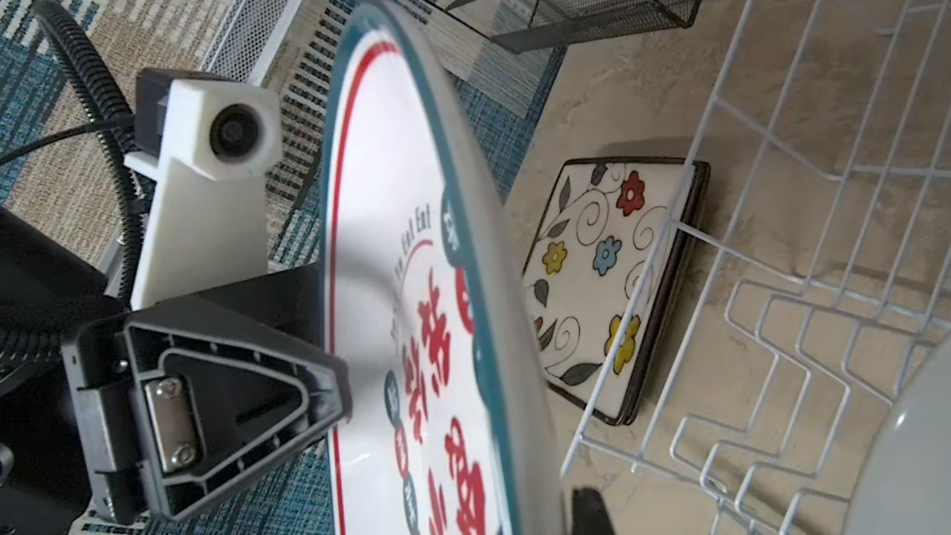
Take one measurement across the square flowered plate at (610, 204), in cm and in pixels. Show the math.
Physical size ~ 21.3 cm
Edge pixels: (563, 395), (636, 158)
Apparent size = sqrt((636 - 563)**2 + (395 - 158)**2) = 248 px
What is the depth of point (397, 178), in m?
0.16
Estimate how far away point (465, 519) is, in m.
0.13
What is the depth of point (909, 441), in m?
0.16
